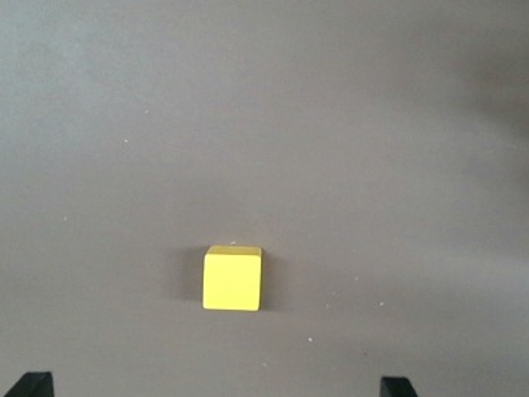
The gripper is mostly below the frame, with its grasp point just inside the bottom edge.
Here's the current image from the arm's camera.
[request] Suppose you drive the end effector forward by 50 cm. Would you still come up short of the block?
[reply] no
